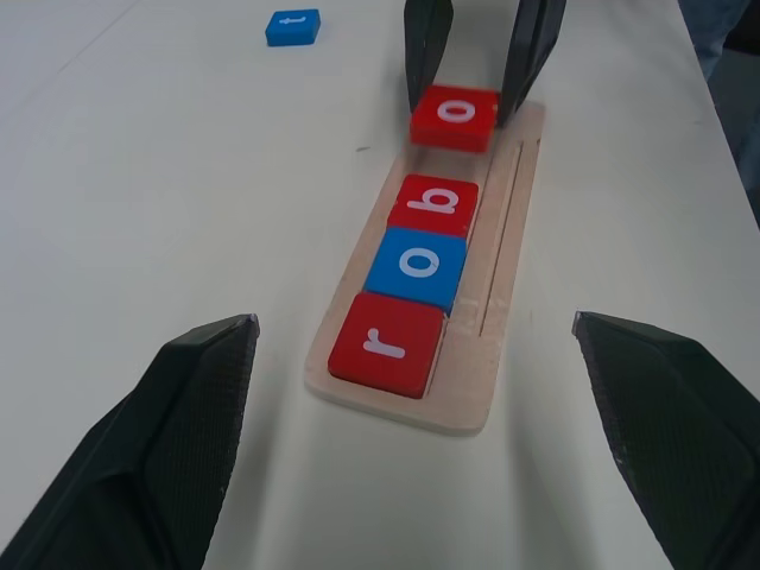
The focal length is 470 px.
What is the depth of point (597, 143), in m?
0.192
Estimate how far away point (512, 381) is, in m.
0.131
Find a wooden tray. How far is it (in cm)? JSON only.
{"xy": [455, 404], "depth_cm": 12.4}
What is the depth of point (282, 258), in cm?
17.1
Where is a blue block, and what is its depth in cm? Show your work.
Location: (418, 264)
Edge pixels: (377, 253), (459, 277)
Apparent size = √((459 - 377)² + (277 - 253)²) = 85 px
Actual size ≈ 2.8 cm
Distance = focal length × actual size / apparent size = 470 × 2.8 / 85 = 15.5 cm
